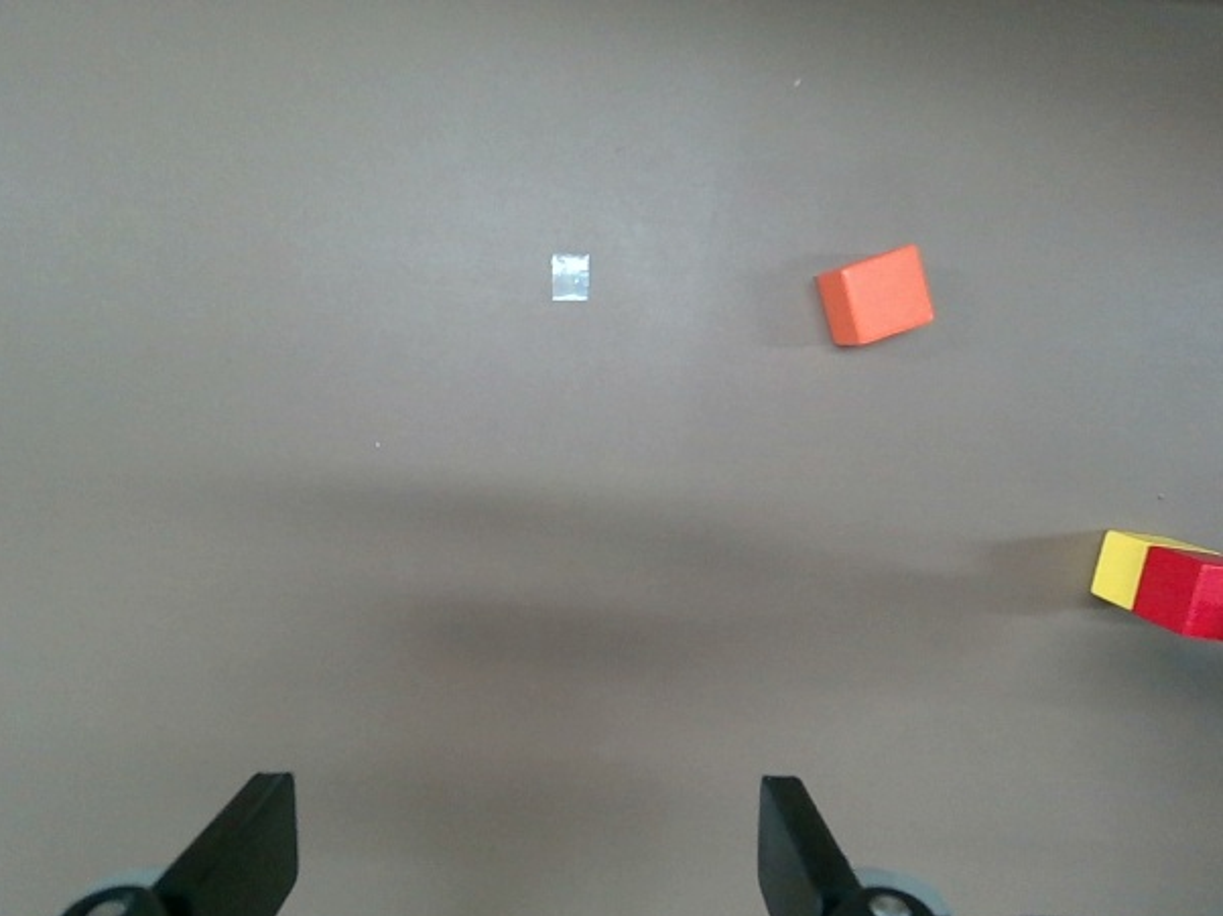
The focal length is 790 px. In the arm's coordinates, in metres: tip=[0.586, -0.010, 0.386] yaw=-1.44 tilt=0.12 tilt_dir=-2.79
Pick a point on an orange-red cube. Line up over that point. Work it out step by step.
Orange-red cube: at (878, 295)
Where the gripper would land: (549, 473)
Error right in the picture ≈ 0.206 m
Error up in the picture ≈ 0.114 m
Picture right, in the arm's axes = (cos(yaw), sin(yaw)) = (cos(-1.44), sin(-1.44)) = (0.130, -0.991)
Picture up, in the arm's axes = (-sin(yaw), cos(yaw)) = (0.991, 0.130)
Move = error right × picture right + error up × picture up = 0.206 × (0.130, -0.991) + 0.114 × (0.991, 0.130) = (0.140, -0.189) m
New position = tip + move = (0.586, -0.010) + (0.140, -0.189) = (0.726, -0.199) m
Distance to move = √(0.140² + (-0.189)²) = 0.235 m
Already lined up (within 0.02 m)? 0.235 ≥ 0.02, so no
